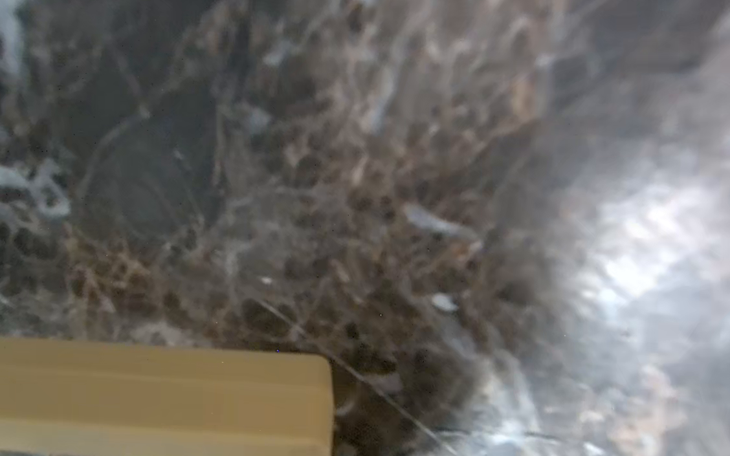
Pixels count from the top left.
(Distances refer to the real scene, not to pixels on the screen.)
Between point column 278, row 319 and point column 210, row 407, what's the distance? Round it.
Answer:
2 cm
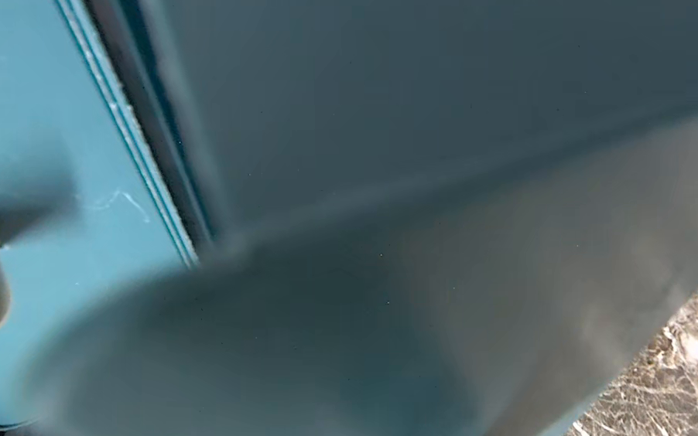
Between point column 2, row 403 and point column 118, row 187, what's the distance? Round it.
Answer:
10 cm
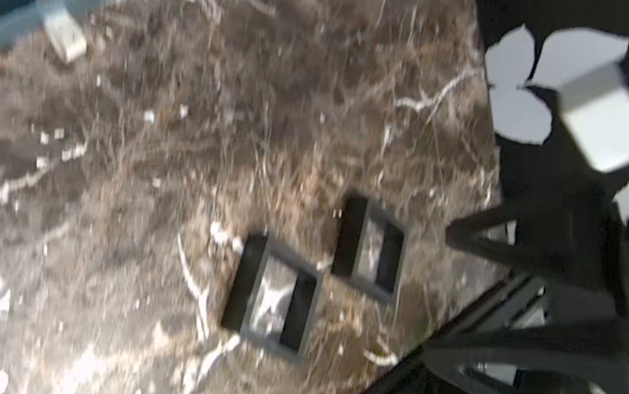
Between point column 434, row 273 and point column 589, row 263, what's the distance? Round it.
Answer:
27 cm
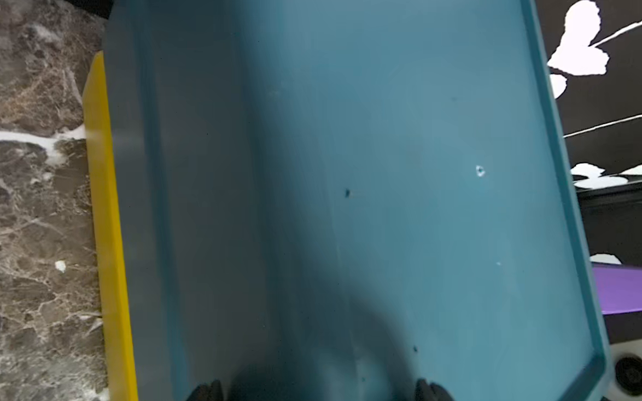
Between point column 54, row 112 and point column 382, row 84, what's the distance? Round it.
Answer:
24 cm
